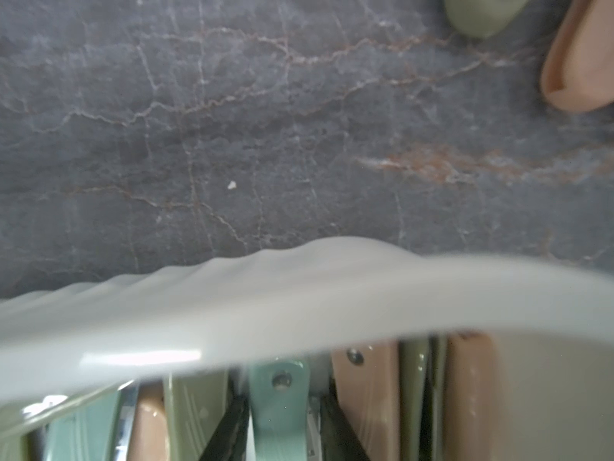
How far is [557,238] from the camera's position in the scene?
97mm

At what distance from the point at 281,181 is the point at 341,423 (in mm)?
71

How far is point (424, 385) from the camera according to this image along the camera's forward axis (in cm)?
8.2

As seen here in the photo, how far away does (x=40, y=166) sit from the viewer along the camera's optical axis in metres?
0.08

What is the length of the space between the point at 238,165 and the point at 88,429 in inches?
3.59

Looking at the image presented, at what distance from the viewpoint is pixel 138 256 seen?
0.09 m

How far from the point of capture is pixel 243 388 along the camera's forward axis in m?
0.09

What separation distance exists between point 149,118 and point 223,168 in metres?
0.03

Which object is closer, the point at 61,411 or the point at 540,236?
the point at 61,411

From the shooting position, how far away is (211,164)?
0.277ft

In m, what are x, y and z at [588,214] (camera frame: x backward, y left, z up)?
(-0.096, -0.094, 0.005)

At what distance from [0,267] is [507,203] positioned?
18.2cm

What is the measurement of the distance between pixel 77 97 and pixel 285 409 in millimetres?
118

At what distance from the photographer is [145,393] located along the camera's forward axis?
84mm

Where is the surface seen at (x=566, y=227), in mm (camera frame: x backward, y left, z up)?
(-96, -88, 1)

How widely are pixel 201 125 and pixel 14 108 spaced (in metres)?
0.06

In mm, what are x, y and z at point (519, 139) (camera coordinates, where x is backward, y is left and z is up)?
(-90, -68, 27)

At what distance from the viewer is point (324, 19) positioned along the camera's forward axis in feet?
0.26

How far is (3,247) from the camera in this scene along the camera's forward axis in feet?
0.28
